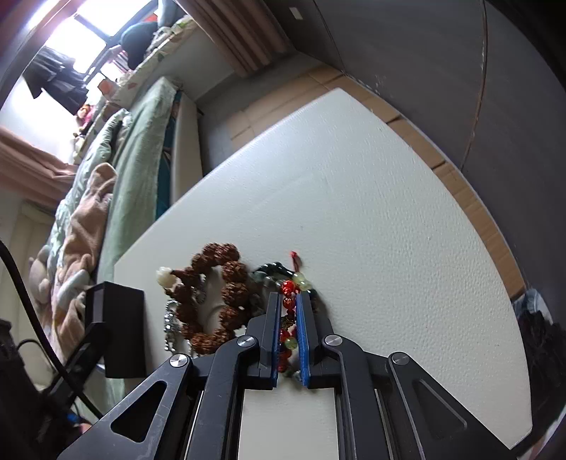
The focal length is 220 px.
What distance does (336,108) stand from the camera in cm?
17.6

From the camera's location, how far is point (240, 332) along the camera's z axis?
153 mm

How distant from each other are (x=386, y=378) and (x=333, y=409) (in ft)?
0.25

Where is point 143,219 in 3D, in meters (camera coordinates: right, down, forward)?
(-0.334, -0.056, 0.428)

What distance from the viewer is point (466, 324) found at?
0.09 m

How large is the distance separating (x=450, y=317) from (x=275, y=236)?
134 millimetres

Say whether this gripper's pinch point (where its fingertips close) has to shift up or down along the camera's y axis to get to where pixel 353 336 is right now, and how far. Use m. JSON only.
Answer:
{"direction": "down", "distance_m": 0.020}

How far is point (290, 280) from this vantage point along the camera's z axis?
0.14 m

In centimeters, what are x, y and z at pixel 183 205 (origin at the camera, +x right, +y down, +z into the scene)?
(-12.6, -4.7, 24.2)

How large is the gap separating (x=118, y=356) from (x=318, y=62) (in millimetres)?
1471

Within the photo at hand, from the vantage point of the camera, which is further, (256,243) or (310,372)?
(256,243)

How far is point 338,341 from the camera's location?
0.255 ft

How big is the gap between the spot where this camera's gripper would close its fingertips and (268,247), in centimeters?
5.2

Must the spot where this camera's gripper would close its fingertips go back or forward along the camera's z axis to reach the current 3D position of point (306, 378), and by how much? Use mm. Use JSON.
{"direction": "back", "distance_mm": 61}

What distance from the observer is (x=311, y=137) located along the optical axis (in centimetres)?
17.9

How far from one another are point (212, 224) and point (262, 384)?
168 mm

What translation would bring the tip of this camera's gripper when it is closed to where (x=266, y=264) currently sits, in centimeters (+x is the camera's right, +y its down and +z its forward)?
(-1.5, -2.2, 2.8)

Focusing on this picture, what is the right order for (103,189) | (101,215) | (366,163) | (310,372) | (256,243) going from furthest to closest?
(103,189)
(101,215)
(256,243)
(366,163)
(310,372)

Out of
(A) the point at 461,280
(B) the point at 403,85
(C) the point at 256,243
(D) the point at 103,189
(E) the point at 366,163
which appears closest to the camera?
(A) the point at 461,280

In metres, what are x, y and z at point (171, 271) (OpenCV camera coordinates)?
(-0.099, 0.024, 0.169)

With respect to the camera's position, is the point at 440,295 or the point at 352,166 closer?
the point at 440,295

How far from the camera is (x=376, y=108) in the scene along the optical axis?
67.6 centimetres

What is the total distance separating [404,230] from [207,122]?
147.5 cm

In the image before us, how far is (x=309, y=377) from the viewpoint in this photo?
0.07 meters

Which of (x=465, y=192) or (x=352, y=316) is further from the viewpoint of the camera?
(x=465, y=192)

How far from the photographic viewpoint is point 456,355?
84mm

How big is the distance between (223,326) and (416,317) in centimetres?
12.4
